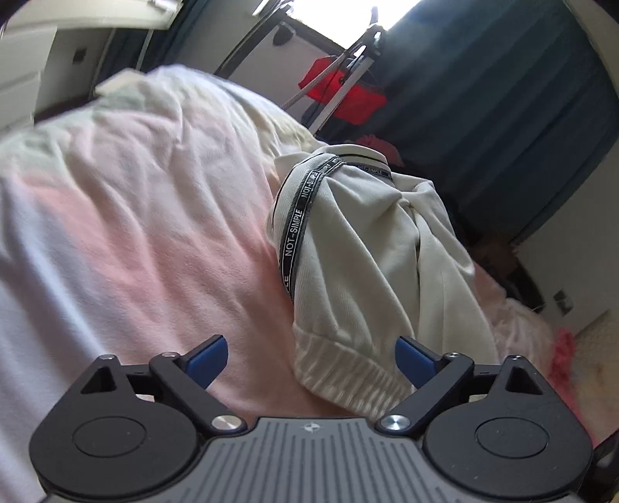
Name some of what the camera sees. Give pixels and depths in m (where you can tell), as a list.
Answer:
- cream ribbed-cuff cotton sweatshirt (359, 271)
- bright red fabric bag (362, 105): 1.107 m
- soft fleece blanket (147, 217): 0.194 m

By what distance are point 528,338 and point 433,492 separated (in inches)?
40.61

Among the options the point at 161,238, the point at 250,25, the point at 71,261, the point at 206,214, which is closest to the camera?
the point at 71,261

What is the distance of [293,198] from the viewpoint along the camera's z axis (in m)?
0.222

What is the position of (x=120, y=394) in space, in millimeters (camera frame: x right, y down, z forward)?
(-54, 36, 60)

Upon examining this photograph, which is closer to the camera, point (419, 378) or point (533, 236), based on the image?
point (419, 378)

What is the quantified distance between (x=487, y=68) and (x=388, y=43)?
0.619 meters

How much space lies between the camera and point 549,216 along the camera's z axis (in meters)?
1.682

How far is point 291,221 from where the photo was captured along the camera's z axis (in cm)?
21.9

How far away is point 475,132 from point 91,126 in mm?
1858

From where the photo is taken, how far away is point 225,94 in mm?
425

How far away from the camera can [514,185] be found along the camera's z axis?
5.234 ft

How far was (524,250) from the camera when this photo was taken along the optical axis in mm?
1831

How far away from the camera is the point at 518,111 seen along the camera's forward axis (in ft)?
4.181

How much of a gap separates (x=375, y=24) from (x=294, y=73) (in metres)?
0.757

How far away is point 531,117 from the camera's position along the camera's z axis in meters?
1.270

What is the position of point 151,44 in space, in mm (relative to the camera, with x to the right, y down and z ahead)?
(-956, -1307, 1100)

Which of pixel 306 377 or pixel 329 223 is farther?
pixel 329 223
